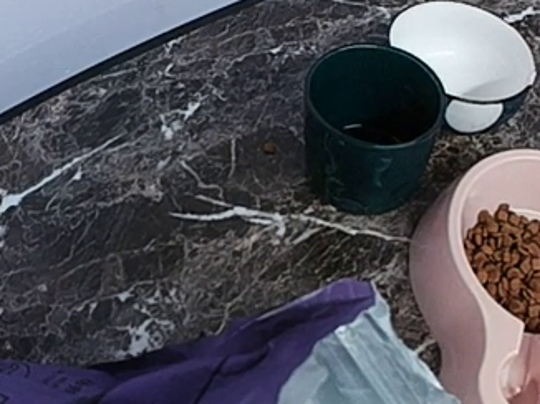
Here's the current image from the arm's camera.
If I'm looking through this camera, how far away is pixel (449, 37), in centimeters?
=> I'd say 43.0cm.
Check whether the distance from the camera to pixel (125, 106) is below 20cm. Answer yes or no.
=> No
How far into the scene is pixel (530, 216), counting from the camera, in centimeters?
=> 37.6cm from the camera.
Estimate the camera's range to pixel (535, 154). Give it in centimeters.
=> Roughly 35.7cm.
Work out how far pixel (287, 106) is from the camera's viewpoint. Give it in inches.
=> Around 17.6in.
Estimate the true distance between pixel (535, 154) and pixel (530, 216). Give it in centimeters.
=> It's about 4.6cm.
